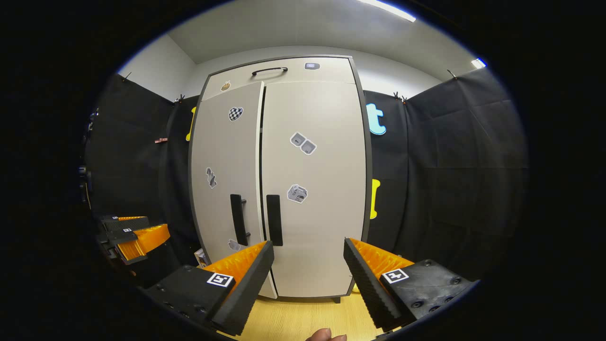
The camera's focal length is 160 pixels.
In terms of distance to the camera, which is greater: point <413, 172> or point <267, 222>? Reply in plain English.

Point <413, 172> is further away.

From this vantage point, how far off is the curved handle seen at <270, 69>? Reply in plain English.

0.360 m from the camera.

So how far away from us is point <303, 176> in this picture? Reply in plain English.

Close to 0.350 m.

Between the curved handle seen at <270, 69> and point <307, 179>, how far is it? Reply in plain English.

approx 0.404 m

